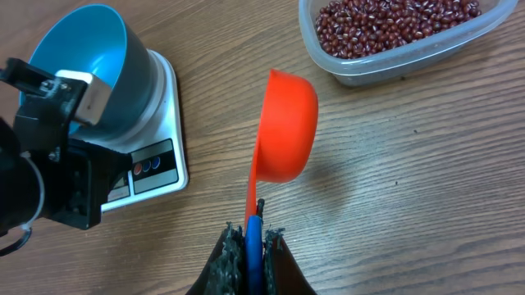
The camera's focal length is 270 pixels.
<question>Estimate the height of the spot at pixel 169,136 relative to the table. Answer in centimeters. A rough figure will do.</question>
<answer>2 cm</answer>
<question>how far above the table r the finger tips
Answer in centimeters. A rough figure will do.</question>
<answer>18 cm</answer>
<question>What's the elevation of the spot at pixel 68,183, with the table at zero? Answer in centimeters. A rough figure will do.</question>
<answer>12 cm</answer>
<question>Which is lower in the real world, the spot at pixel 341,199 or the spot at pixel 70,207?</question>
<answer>The spot at pixel 341,199</answer>
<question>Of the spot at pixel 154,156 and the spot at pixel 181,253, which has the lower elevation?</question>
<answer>The spot at pixel 181,253</answer>
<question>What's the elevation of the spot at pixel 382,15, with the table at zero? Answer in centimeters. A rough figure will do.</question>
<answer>5 cm</answer>
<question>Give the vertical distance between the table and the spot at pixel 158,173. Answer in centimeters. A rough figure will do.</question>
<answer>2 cm</answer>
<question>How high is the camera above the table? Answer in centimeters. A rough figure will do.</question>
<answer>28 cm</answer>
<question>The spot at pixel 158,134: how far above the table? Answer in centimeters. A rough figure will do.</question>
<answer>2 cm</answer>
